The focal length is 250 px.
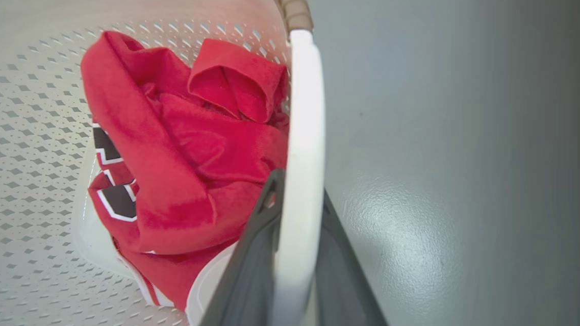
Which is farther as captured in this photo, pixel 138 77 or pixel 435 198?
pixel 435 198

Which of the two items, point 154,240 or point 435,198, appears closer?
point 154,240

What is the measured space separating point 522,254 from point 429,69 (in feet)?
0.577

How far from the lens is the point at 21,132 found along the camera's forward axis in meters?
0.214

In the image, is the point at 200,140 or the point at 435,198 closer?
the point at 200,140

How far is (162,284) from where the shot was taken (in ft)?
0.539

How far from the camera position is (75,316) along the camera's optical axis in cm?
17.8

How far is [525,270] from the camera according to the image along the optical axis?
20.4cm

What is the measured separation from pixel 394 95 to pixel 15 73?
0.331 meters

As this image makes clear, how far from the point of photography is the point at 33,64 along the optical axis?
0.638ft

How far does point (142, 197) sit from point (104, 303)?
0.379 ft

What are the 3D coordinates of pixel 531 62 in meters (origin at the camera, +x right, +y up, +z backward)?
(0.222, 0.092, -0.223)

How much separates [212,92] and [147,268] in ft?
0.411

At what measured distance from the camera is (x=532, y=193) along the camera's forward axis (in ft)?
0.690

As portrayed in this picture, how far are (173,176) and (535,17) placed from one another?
344mm

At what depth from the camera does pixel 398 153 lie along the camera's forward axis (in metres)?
0.232

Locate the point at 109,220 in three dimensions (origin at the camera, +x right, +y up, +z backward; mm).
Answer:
(-119, -38, -162)

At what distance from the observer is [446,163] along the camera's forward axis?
0.733ft

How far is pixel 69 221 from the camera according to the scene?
251 millimetres

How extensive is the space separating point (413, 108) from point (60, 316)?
33.3cm

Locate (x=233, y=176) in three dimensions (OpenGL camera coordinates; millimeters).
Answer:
(-35, -9, -155)
